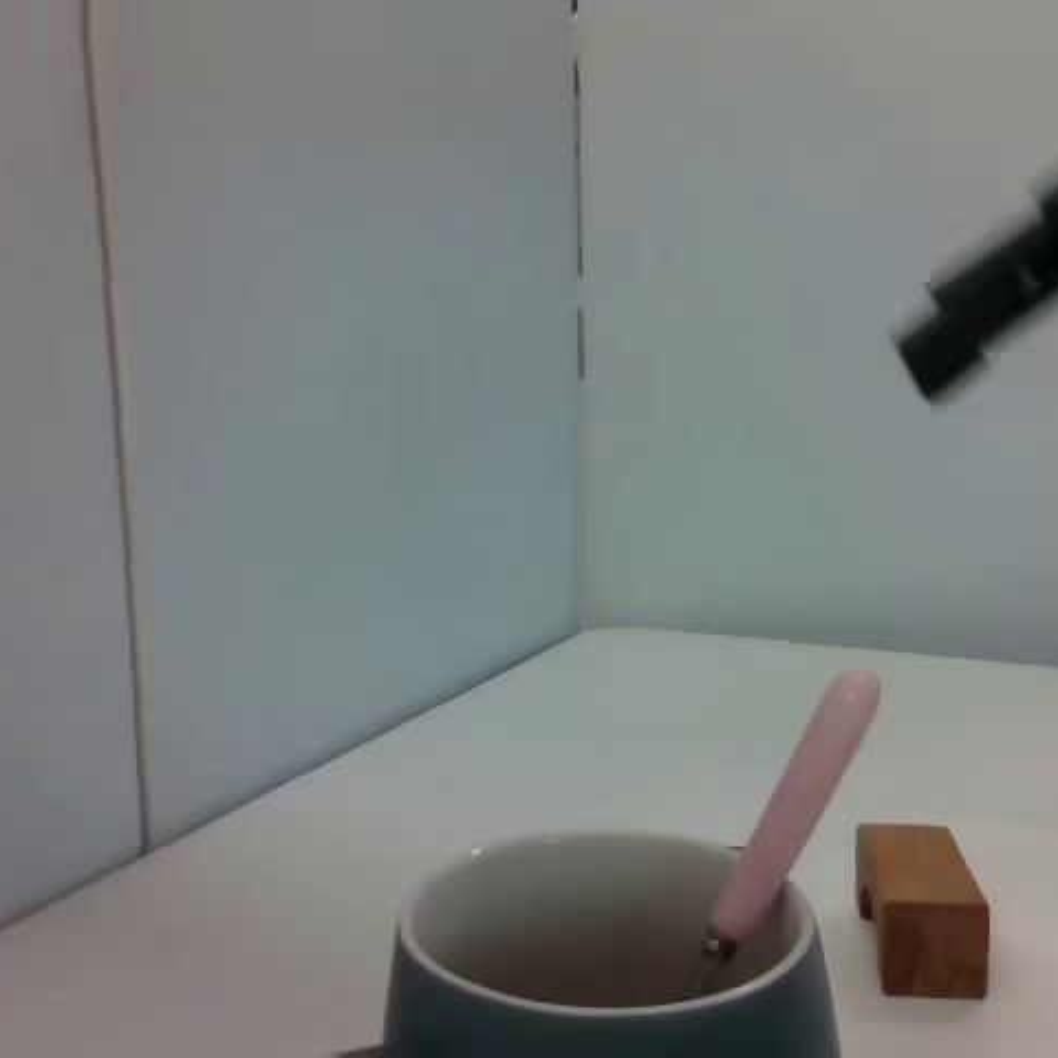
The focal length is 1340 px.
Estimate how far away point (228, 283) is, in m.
0.512
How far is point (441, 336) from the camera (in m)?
0.655
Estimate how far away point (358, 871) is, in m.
0.482
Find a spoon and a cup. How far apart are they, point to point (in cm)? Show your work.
Spoon: at (805, 801), depth ≈ 25.7 cm
Cup: at (607, 988), depth ≈ 26.8 cm
Offset in the image plane ≈ 5.4 cm
Depth offset = 26.8 − 25.7 = 1.1 cm
Total distance = √(offset in the image plane² + depth offset²) = √(5.4² + 1.1²) = 5.5 cm
